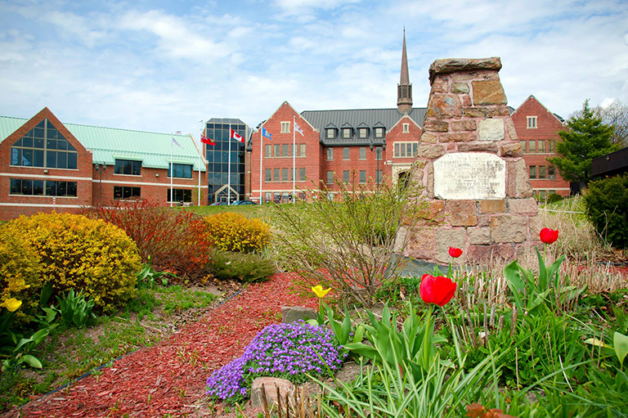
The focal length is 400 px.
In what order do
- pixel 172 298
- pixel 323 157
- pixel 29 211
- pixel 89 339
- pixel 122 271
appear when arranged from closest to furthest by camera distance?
pixel 89 339
pixel 122 271
pixel 172 298
pixel 29 211
pixel 323 157

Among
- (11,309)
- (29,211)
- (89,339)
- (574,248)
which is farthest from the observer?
(29,211)

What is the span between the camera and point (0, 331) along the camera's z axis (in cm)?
392

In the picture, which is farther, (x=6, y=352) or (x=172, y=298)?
(x=172, y=298)

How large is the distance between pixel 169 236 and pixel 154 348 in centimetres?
337

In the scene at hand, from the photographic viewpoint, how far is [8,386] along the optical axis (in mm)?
3547

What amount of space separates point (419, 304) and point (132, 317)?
3.82 meters

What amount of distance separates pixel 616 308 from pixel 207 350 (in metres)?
3.99

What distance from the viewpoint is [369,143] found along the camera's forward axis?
47.0 metres

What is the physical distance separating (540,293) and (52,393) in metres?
4.47

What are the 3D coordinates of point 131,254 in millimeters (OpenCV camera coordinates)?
(-2621, 657, 5680)

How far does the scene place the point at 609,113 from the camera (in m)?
36.3

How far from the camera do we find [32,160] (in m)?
35.7

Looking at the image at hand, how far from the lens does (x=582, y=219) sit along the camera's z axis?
9.50 m

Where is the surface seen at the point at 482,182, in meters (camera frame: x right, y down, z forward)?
(2.85, -0.46, 6.70)

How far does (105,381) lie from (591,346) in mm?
4207

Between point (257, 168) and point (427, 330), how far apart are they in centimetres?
4470

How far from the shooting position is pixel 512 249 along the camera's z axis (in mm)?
6664

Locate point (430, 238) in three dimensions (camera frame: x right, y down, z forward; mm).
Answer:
(1979, 500, 6727)

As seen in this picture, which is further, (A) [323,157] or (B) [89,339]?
(A) [323,157]

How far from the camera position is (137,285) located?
21.2ft

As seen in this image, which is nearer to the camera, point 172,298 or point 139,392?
point 139,392

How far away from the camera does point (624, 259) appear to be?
24.9 ft
